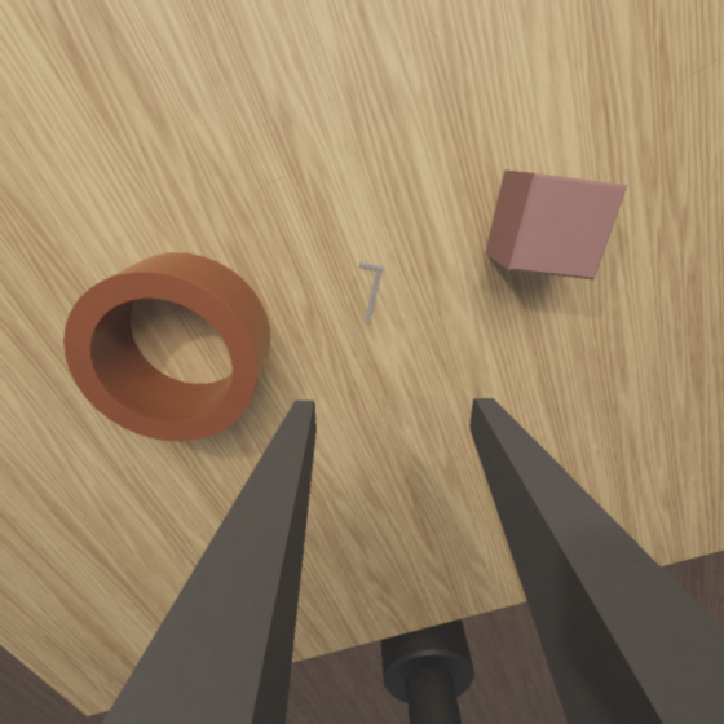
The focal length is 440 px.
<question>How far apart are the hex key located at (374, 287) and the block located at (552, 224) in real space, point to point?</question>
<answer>~10.5 centimeters</answer>
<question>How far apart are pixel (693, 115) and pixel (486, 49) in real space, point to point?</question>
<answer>~12.1 centimeters</answer>
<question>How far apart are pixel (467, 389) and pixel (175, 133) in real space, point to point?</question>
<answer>~23.7 centimeters</answer>
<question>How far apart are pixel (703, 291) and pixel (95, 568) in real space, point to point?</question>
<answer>~51.0 centimeters</answer>
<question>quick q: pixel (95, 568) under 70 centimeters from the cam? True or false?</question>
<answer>true</answer>
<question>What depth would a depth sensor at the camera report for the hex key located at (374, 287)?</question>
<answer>~27.0 centimeters</answer>
